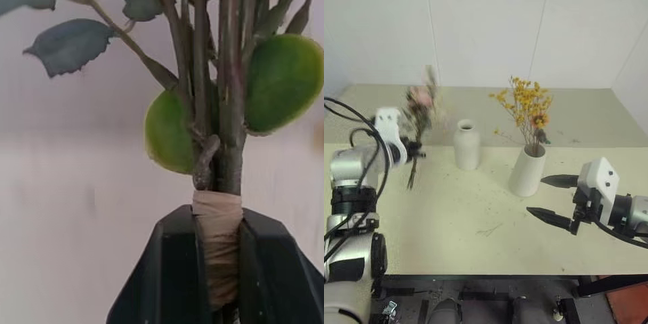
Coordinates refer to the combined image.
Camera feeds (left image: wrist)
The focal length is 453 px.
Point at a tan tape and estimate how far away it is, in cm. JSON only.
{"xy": [219, 245], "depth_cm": 8.9}
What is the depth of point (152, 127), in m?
0.117
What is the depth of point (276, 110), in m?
0.103
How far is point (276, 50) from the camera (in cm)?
10.3
